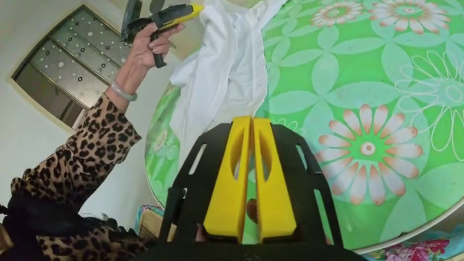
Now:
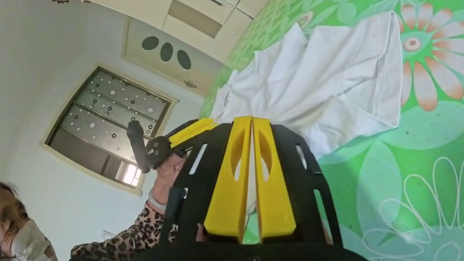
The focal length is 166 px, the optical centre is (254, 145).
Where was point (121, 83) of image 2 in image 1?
[101, 26]
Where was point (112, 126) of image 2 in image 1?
[81, 69]
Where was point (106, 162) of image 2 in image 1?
[67, 107]
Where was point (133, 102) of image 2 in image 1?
[108, 48]
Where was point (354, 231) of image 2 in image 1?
[387, 83]
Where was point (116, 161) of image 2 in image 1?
[78, 108]
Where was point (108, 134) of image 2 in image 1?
[74, 76]
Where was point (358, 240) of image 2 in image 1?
[392, 87]
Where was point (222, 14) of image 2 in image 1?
out of view
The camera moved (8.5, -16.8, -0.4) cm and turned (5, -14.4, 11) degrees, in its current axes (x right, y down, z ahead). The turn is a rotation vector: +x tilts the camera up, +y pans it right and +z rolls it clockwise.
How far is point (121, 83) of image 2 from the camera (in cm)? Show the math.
Same point in image 1: (101, 26)
Lens distortion: too large to triangulate
Estimated depth ~ 224.2 cm
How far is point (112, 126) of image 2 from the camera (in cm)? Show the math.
Same point in image 1: (81, 69)
Lens distortion: too large to triangulate
Estimated depth ~ 206.3 cm
